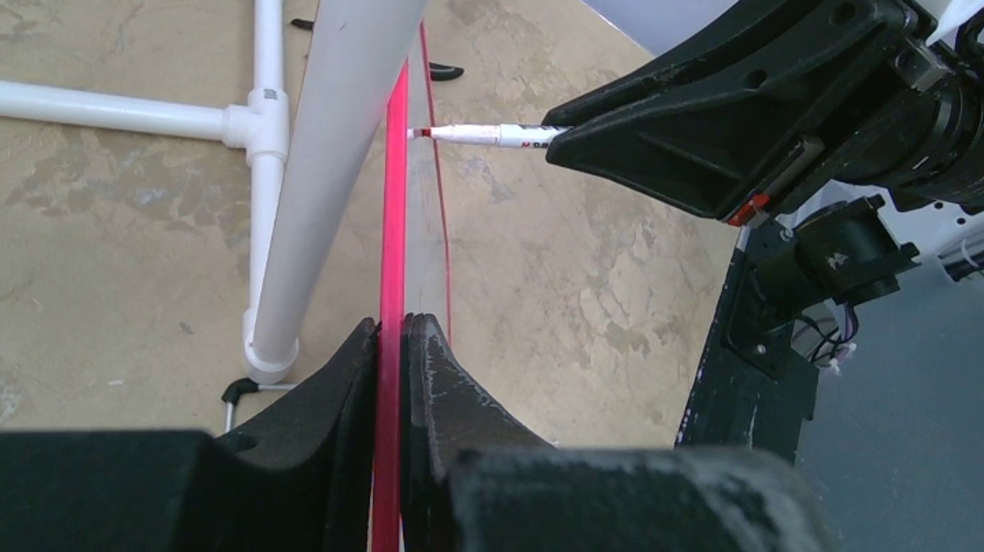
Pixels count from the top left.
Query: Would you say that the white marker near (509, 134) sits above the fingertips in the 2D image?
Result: yes
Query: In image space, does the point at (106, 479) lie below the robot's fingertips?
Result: yes
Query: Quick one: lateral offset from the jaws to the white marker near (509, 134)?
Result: 0.04 meters to the right
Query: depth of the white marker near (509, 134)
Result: approximately 0.24 meters
